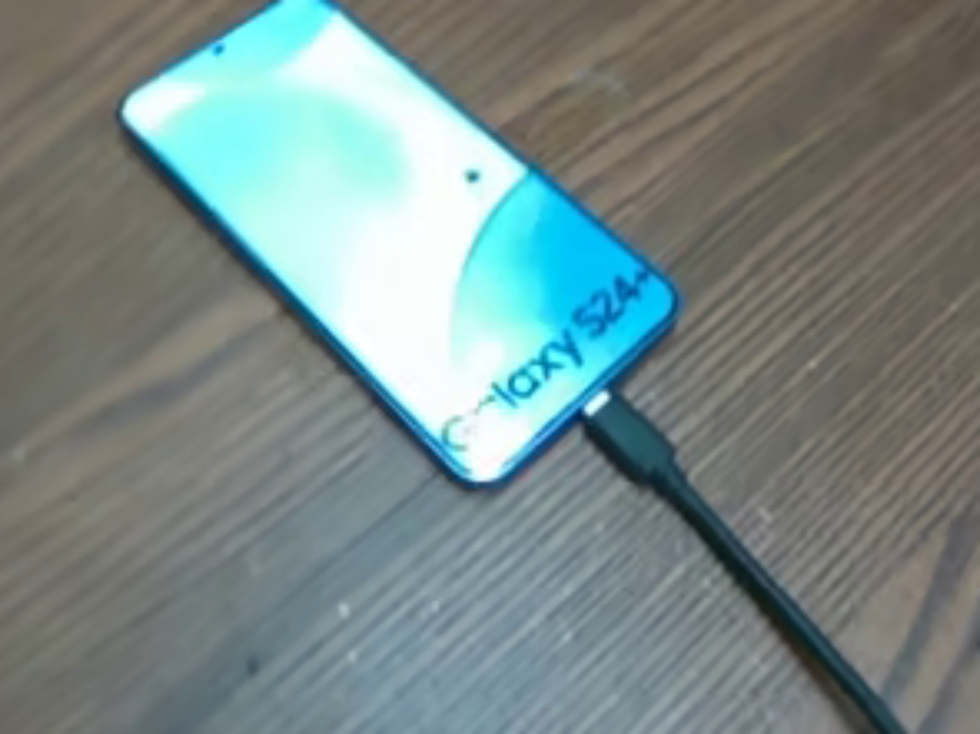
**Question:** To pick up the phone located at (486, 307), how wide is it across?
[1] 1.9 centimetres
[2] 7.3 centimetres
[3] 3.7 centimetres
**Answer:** 2

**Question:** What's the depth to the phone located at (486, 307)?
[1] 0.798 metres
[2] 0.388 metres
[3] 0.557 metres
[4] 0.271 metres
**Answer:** 4

